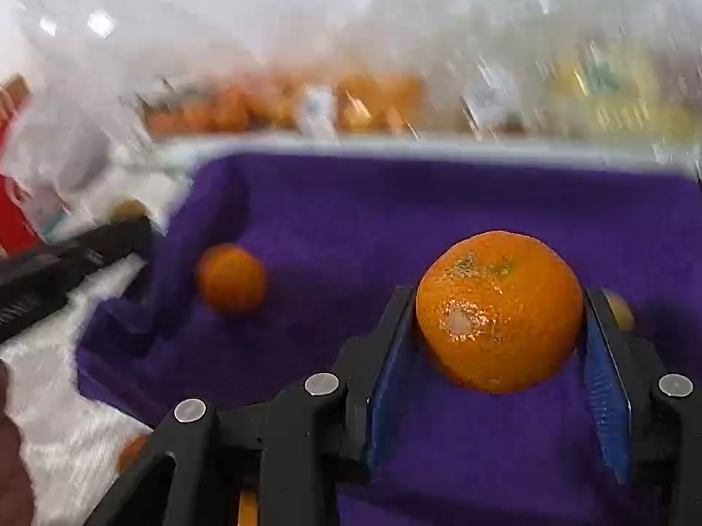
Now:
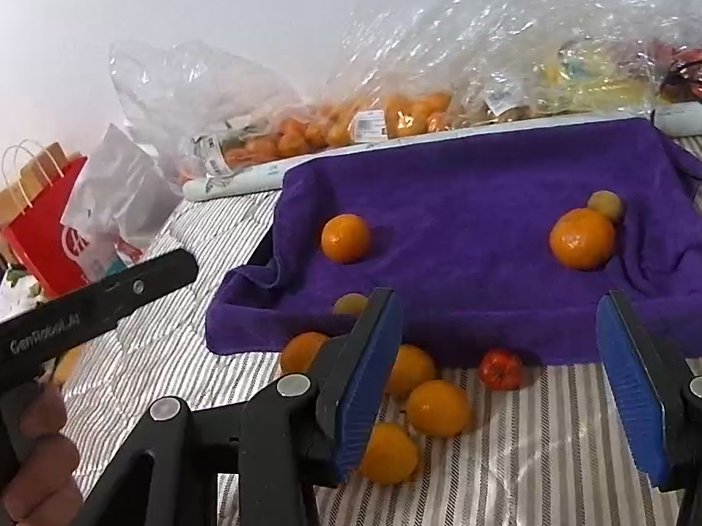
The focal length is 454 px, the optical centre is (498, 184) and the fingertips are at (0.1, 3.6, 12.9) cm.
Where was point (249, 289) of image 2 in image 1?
[114, 331]
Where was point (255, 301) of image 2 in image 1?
[121, 347]
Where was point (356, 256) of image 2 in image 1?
[244, 309]
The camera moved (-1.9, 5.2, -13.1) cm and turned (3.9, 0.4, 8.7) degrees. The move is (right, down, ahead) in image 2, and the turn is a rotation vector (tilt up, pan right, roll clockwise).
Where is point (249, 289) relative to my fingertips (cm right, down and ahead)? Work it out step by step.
In image 1: (114, 331)
Lens distortion: too large to triangulate
Depth ≈ 30.7 cm
Right of the camera ≈ -19.4 cm
Down from the camera ≈ 8.2 cm
From the fingertips = (right, down, depth) - fingertips = (-19.4, 8.2, 30.7) - (0.1, 3.6, 12.9) = (-19.5, 4.6, 17.8) cm
Between the fingers? no
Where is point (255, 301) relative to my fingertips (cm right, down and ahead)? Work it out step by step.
In image 1: (121, 347)
Lens distortion: too large to triangulate
Depth ≈ 30.7 cm
Right of the camera ≈ -18.9 cm
Down from the camera ≈ 9.1 cm
From the fingertips = (right, down, depth) - fingertips = (-18.9, 9.1, 30.7) - (0.1, 3.6, 12.9) = (-19.0, 5.5, 17.8) cm
Between the fingers? no
